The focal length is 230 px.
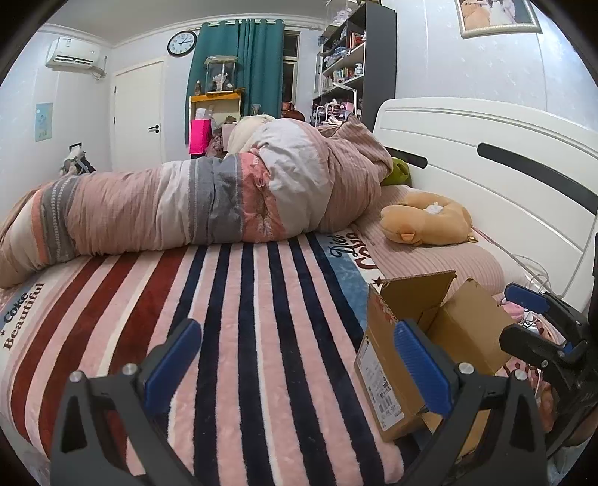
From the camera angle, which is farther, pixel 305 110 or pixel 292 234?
pixel 305 110

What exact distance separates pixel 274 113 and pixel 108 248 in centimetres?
258.9

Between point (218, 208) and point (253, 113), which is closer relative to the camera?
point (218, 208)

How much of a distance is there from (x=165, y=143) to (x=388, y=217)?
121.46 inches

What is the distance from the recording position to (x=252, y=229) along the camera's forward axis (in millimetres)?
646

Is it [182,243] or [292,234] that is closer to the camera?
[182,243]

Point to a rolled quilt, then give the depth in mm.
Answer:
(194, 202), 554 mm

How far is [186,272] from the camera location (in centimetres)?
53.2

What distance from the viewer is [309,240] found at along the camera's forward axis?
723 millimetres

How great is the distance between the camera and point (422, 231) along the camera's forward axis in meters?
0.52

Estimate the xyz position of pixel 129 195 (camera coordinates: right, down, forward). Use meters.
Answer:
(-0.456, -0.155, 0.482)

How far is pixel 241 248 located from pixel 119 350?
1.455ft

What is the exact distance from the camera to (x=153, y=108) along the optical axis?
213.5 centimetres

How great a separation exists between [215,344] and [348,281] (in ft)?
1.12

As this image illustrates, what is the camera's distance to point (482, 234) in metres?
0.61

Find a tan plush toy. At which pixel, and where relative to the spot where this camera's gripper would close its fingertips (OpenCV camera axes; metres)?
(430, 221), offset (0.349, -0.119, 0.401)

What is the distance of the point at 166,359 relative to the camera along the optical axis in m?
0.07

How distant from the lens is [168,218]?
21.07 inches

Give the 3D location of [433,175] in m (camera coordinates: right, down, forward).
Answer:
(0.604, -0.348, 0.857)

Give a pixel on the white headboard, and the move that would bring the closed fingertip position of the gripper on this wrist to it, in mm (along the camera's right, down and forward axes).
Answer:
[486,180], offset (668, -294, 448)
